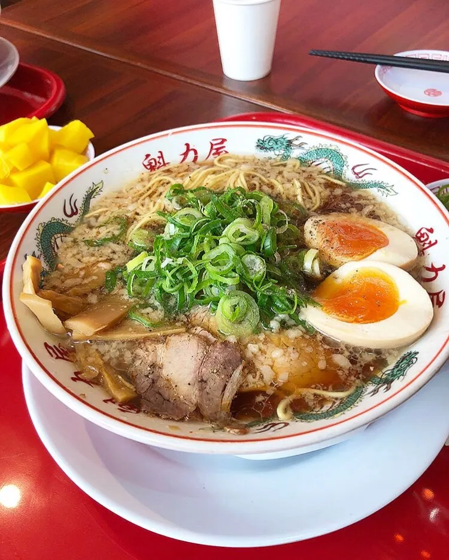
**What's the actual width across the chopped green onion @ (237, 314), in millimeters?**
19 millimeters

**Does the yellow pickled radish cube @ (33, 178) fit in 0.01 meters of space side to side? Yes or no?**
no

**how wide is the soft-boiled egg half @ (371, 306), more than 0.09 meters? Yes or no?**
no

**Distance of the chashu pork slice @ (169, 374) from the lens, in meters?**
0.313 meters

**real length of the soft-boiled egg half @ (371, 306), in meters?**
0.056 meters

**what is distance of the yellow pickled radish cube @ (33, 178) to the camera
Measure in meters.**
0.416 meters

